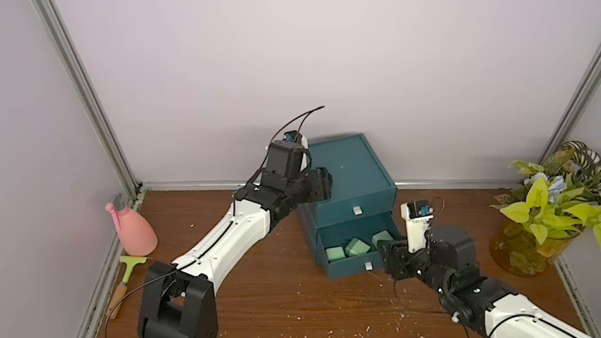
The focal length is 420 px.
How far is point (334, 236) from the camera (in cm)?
96.6
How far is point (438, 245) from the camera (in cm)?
64.4
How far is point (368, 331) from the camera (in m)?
0.943
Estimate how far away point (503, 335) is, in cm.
57.5
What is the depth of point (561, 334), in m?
0.515
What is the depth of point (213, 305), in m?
0.556
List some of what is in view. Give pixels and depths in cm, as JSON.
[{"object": "amber glass vase", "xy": [534, 237], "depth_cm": 80.0}, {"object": "green artificial plant", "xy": [574, 187], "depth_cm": 86.9}]
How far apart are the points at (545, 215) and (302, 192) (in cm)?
49.7
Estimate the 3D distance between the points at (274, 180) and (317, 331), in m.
0.388
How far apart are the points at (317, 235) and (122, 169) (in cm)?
62.5
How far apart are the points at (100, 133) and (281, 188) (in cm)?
63.3
